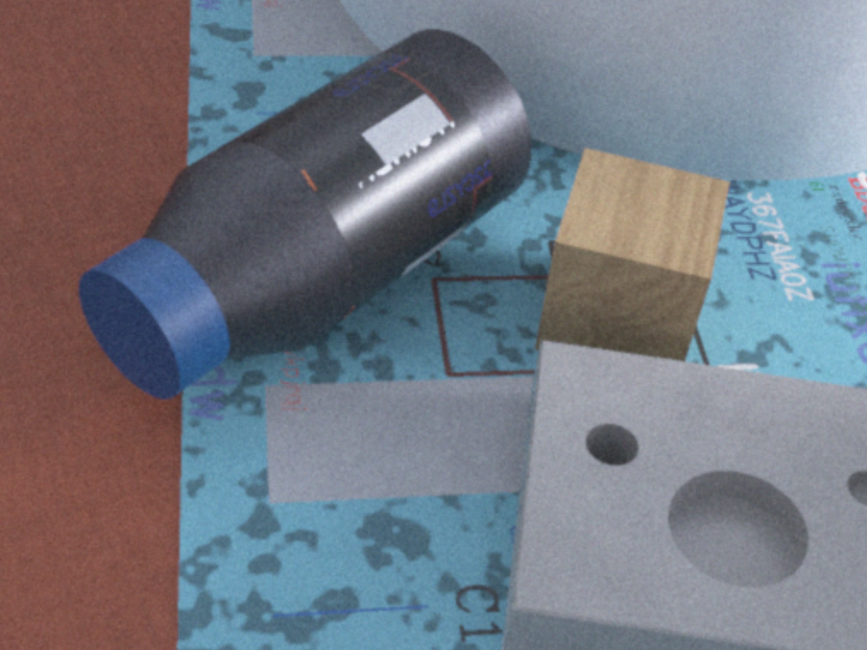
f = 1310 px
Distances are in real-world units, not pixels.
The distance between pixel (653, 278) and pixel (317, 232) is 71 mm.
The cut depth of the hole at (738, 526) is 8 mm.
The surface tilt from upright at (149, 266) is 88 deg.
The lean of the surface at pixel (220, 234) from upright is 60 deg.
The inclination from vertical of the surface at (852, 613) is 90 deg.
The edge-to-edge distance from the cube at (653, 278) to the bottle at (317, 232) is 13 mm.
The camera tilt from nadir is 44 deg.
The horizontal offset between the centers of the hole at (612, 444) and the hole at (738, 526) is 29 mm.
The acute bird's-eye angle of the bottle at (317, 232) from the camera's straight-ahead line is 36 deg.
